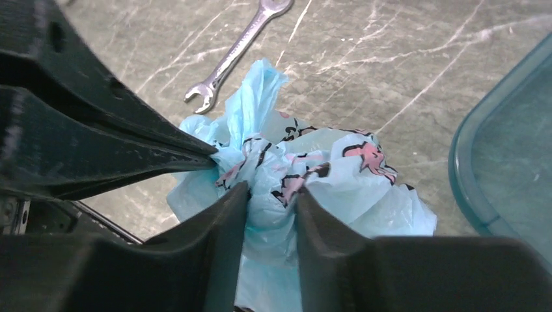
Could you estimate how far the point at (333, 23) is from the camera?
About 39.1 cm
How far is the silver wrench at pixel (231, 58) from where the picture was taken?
About 39.9 cm
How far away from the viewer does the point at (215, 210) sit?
About 10.2 cm
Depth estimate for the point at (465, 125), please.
About 25.6 cm
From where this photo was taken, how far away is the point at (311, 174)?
About 15.3 cm
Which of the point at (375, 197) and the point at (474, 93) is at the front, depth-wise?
The point at (375, 197)
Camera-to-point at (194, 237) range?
About 7.6 cm
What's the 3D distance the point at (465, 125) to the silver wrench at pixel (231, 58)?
About 29.9 cm
